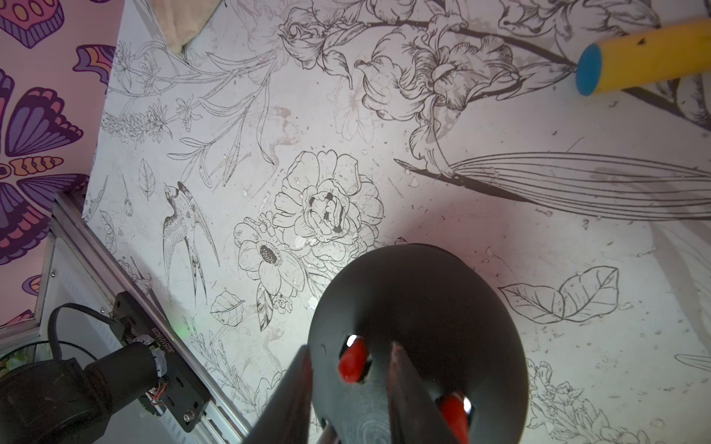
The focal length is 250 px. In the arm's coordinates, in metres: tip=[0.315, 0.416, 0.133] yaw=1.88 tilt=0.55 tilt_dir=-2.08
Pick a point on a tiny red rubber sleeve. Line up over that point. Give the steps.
Tiny red rubber sleeve: at (353, 363)
Going straight down, the gripper lands at: (350, 360)
Error right in the image ~ 0.003 m
Error up in the image ~ 0.002 m
Image right, in the arm's axes = (cos(yaw), sin(yaw)) = (cos(1.88), sin(1.88)) = (-0.304, 0.953)
Image up, in the arm's axes = (-sin(yaw), cos(yaw)) = (-0.953, -0.304)
Move = error right * image right + error up * image up = 0.003 * (-0.304, 0.953) + 0.002 * (-0.953, -0.304) = (-0.003, 0.002) m
Target = tip + move = (0.315, 0.416) + (-0.003, 0.002) = (0.312, 0.418) m
Distance to move = sqrt((-0.003)**2 + 0.002**2) = 0.004 m
Lined up already (within 0.02 m)? 0.004 < 0.02, so yes
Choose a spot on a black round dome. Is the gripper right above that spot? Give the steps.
Black round dome: at (442, 299)
Going straight down, the gripper lands at: (350, 360)
Error right in the image ~ 0.032 m
Error up in the image ~ 0.017 m
Image right, in the arm's axes = (cos(yaw), sin(yaw)) = (cos(1.88), sin(1.88)) = (-0.304, 0.953)
Image up, in the arm's axes = (-sin(yaw), cos(yaw)) = (-0.953, -0.304)
Move = error right * image right + error up * image up = 0.032 * (-0.304, 0.953) + 0.017 * (-0.953, -0.304) = (-0.026, 0.025) m
Target = tip + move = (0.315, 0.416) + (-0.026, 0.025) = (0.289, 0.441) m
Distance to move = sqrt((-0.026)**2 + 0.025**2) = 0.036 m
Lined up (within 0.02 m)? 0.036 >= 0.02, so no
